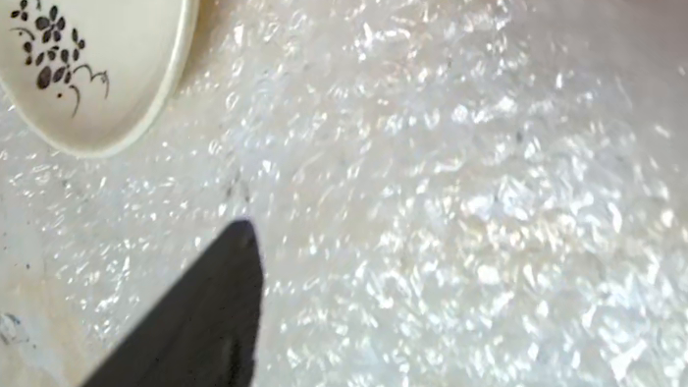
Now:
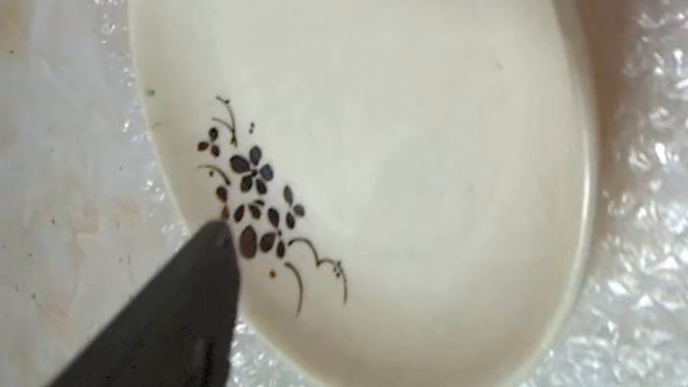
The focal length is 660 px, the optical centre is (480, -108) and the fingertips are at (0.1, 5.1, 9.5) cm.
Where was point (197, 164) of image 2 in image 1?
[10, 28]
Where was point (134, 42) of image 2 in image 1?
out of view
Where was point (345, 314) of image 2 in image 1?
[105, 104]
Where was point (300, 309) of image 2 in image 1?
[76, 112]
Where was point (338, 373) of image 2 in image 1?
[92, 141]
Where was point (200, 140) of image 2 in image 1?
[13, 10]
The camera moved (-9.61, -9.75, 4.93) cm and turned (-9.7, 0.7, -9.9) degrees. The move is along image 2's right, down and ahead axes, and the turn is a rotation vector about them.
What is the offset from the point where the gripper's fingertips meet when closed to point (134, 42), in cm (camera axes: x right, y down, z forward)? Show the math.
Match in image 1: out of view, so can't triangulate
Depth by eye ≈ 20.4 cm
Right of the camera ≈ -10.7 cm
Down from the camera ≈ 4.3 cm
Offset = (right, down, depth) - fingertips = (-10.7, 4.3, 20.4) - (0.1, 5.1, 9.5) = (-10.8, -0.8, 10.9) cm
Between the fingers? no
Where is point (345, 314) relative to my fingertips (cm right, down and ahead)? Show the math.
Match in image 1: (105, 104)
Lens distortion: small
Without the rotation = (105, 104) rotated by (9.7, -0.7, 9.9) degrees = (85, -78)
Shift in y = -78 - 314 = -392 px
Pixels from centre = -78 - (-108) = 30 px
Depth = (focal length · move down - pixels from centre · move ahead) / shift = (660 · (-9.75) - 30 · 4.93) / (-392) = (-6435 - 147.9) / (-392) = -6582.9 / (-392) = 16.8 cm
Right of the camera ≈ -3.4 cm
Down from the camera ≈ 10.0 cm
Offset = (right, down, depth) - fingertips = (-3.4, 10.0, 16.8) - (0.1, 5.1, 9.5) = (-3.5, 4.9, 7.3) cm
Between the fingers? no
